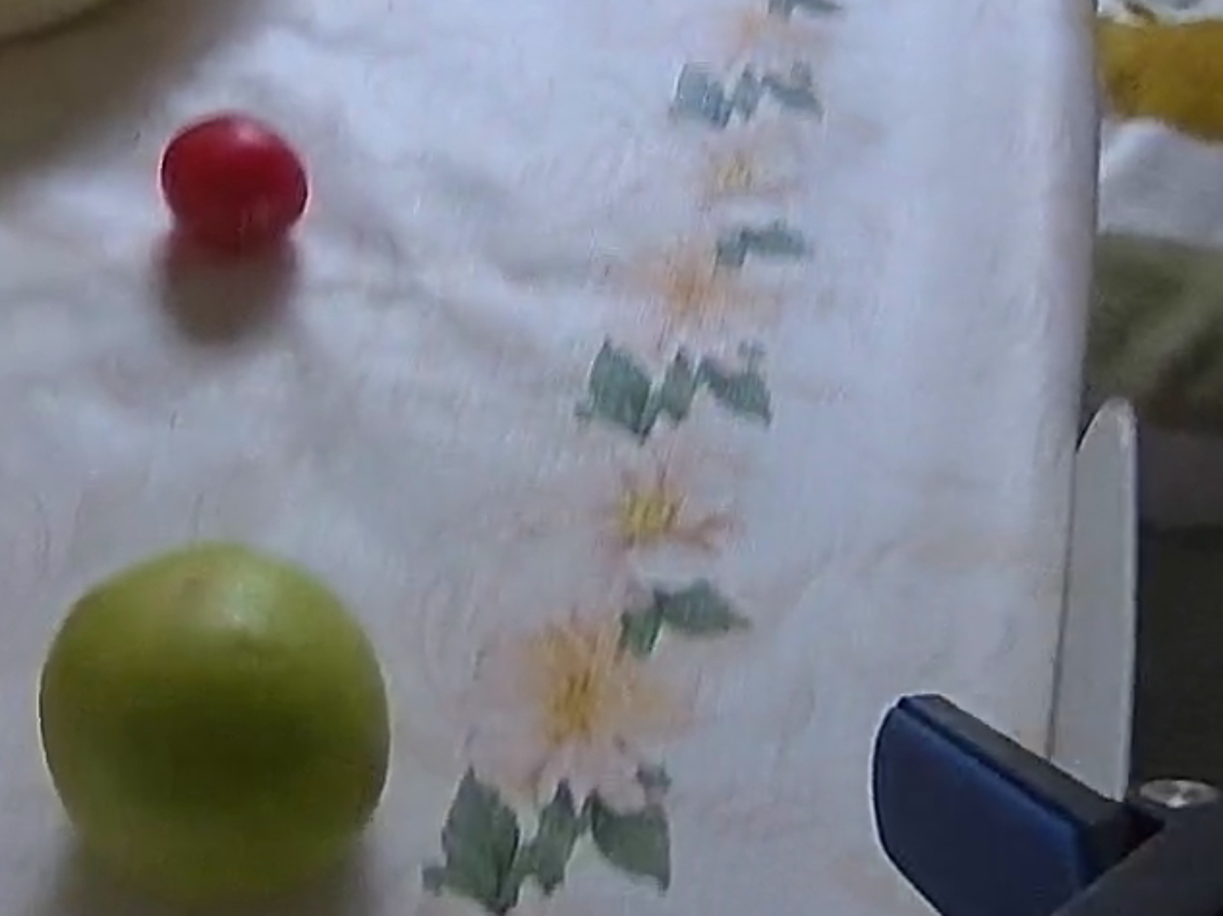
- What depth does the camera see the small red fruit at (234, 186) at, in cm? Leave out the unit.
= 29.4
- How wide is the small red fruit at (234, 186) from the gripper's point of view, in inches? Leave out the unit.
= 1.1
